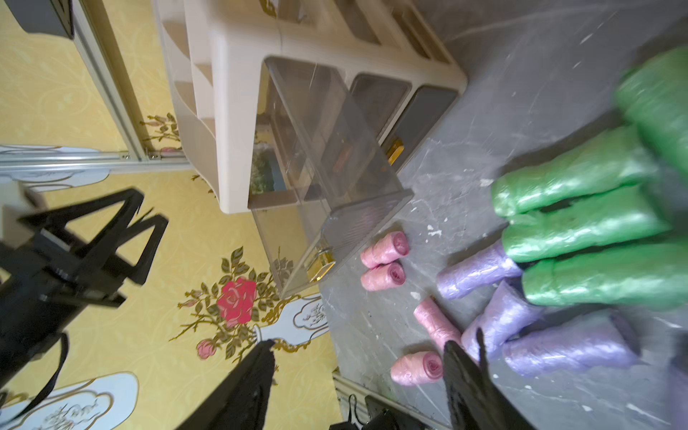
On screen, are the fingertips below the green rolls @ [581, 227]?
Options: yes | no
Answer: yes
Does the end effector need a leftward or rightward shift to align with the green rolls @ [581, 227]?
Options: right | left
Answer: right
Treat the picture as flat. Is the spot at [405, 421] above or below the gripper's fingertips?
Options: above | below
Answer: below
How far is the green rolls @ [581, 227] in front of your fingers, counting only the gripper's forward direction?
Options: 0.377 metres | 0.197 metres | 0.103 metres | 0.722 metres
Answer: 0.103 metres
